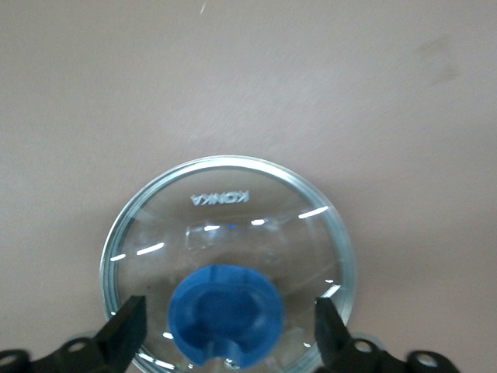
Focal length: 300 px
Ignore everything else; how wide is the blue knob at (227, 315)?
70 mm
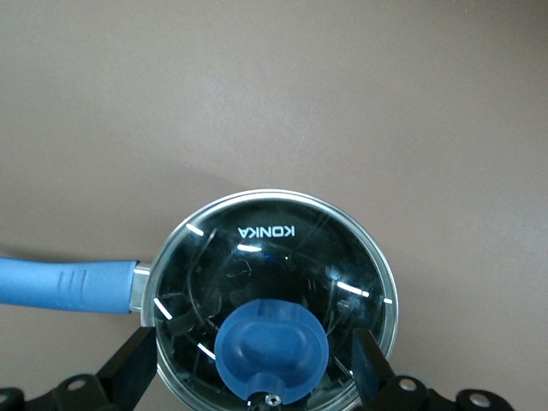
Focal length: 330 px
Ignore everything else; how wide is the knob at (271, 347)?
60 mm
